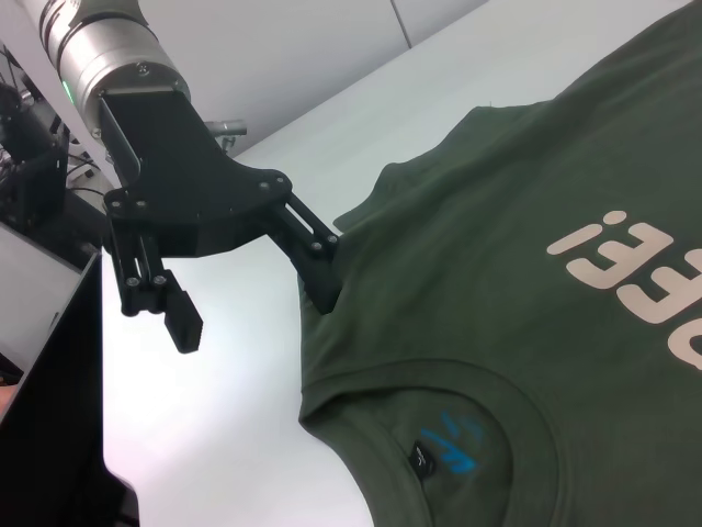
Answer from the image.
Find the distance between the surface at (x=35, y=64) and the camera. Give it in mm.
Looks like 677 millimeters.

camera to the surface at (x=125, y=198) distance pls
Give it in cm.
I'd estimate 28.4 centimeters.

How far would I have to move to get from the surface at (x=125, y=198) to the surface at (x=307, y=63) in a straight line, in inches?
Close to 21.3 inches.

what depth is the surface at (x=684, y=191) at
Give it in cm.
Close to 40.1 centimeters.

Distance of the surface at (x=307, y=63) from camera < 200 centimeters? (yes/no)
yes

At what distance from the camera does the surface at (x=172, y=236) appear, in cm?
The surface at (x=172, y=236) sits about 28.7 centimeters away.

